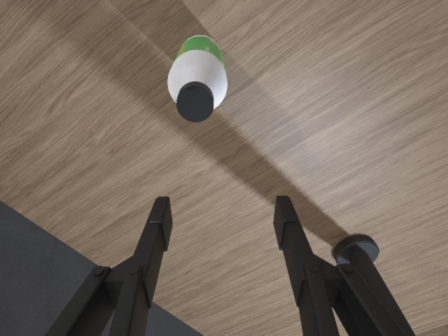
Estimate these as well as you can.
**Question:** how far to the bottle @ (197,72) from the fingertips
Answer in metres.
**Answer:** The bottle @ (197,72) is 0.128 metres away.

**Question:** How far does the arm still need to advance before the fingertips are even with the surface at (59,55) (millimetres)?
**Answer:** The surface at (59,55) is 259 millimetres ahead.

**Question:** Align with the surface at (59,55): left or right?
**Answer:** From what I can see, left.

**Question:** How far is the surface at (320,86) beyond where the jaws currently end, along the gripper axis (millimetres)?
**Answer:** 273 millimetres.

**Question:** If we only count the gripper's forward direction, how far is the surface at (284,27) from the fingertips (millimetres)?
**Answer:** 269 millimetres from the fingertips.

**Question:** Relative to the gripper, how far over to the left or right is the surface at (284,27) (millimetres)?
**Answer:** Probably 82 millimetres right.

